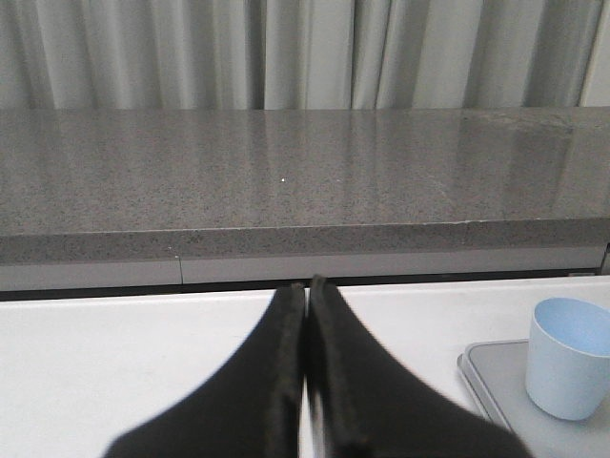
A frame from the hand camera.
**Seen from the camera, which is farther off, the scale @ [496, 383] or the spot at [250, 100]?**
The spot at [250, 100].

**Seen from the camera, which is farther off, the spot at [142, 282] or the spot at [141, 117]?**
The spot at [141, 117].

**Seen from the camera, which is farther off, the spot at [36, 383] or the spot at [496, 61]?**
The spot at [496, 61].

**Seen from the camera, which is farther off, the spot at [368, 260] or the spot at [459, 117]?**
The spot at [459, 117].

